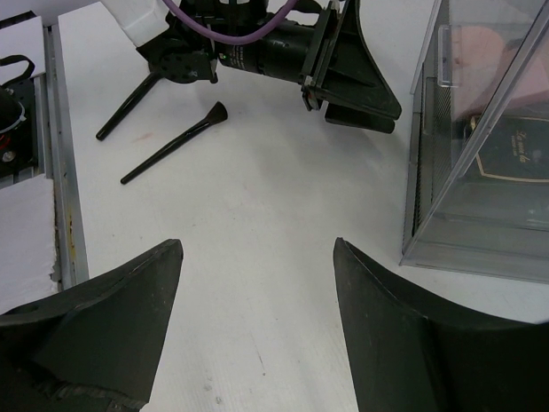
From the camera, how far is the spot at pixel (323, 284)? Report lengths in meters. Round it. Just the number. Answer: 0.36
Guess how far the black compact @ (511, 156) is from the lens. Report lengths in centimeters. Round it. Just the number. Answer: 26
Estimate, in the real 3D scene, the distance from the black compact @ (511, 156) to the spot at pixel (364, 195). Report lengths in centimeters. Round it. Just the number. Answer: 17
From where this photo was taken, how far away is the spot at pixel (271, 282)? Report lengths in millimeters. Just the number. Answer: 371
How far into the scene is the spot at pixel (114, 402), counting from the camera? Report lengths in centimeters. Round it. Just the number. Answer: 9
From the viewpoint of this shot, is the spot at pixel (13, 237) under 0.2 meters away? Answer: no
